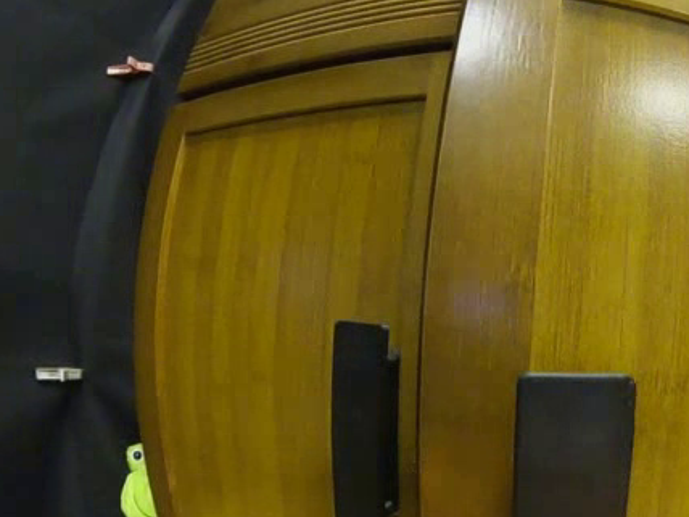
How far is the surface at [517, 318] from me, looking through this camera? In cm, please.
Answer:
15.2 centimetres
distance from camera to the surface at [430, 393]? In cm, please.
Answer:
15.8 centimetres
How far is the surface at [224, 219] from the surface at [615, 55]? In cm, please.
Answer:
27.9 centimetres
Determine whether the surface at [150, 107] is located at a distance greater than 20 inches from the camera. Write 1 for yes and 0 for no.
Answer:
1
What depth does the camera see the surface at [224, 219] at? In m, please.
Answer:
0.363 metres
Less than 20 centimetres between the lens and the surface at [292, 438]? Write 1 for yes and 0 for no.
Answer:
0
